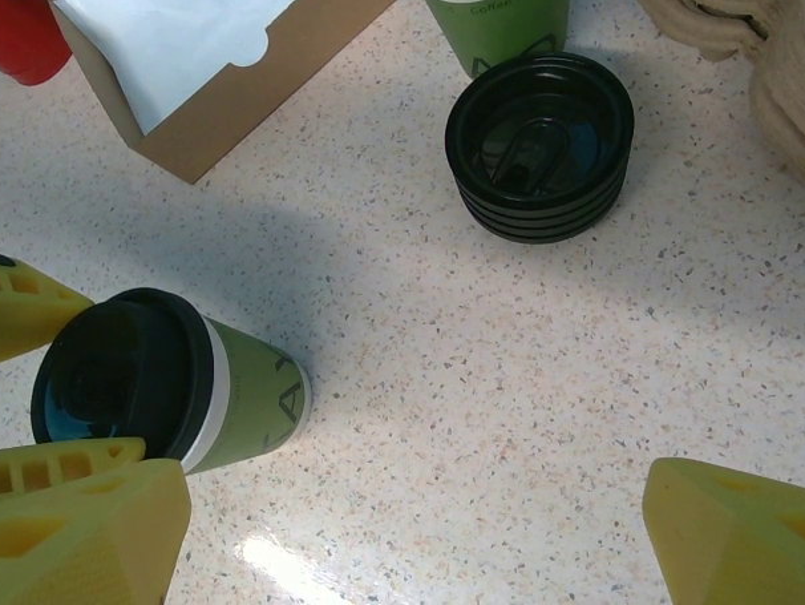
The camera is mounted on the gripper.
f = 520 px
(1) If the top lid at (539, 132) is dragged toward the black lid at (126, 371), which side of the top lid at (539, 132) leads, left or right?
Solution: left
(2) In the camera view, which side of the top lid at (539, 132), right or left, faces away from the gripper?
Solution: right
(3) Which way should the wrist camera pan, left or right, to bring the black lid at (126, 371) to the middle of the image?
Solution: left
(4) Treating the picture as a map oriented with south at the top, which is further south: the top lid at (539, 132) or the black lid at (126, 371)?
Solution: the top lid
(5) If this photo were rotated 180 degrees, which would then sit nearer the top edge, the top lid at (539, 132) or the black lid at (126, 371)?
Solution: the black lid
